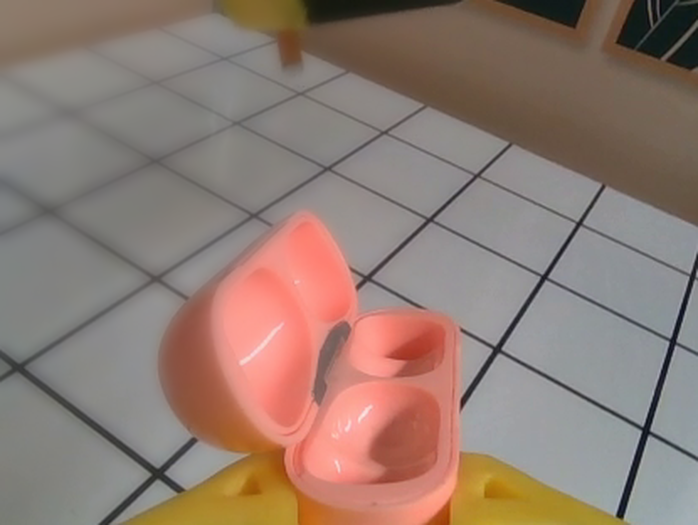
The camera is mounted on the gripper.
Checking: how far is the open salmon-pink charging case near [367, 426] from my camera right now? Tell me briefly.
9 centimetres from the camera.
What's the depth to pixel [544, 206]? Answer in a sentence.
The camera is 59 centimetres from pixel [544, 206].
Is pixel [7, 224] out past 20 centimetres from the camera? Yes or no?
yes
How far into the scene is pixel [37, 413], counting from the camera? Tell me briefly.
33 centimetres.
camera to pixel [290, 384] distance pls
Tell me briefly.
Estimated at 9 centimetres.
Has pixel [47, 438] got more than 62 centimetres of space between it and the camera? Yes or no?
no
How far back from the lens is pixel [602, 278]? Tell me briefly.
Around 52 centimetres.
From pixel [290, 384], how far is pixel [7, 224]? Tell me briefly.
41 centimetres or so.
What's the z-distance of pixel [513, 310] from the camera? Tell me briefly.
About 47 centimetres from the camera.
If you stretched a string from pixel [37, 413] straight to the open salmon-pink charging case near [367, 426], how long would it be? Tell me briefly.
29 centimetres or so.
